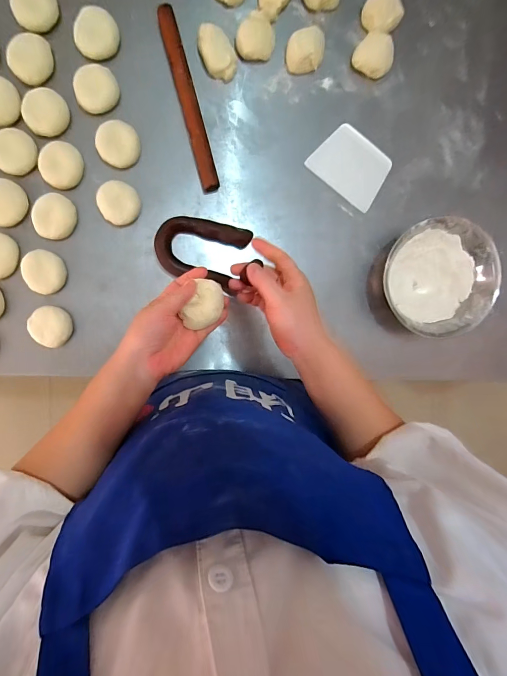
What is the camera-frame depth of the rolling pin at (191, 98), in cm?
53.6
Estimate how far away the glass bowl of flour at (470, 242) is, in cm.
56.3
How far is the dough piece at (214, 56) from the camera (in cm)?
53.0
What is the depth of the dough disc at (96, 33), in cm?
52.5
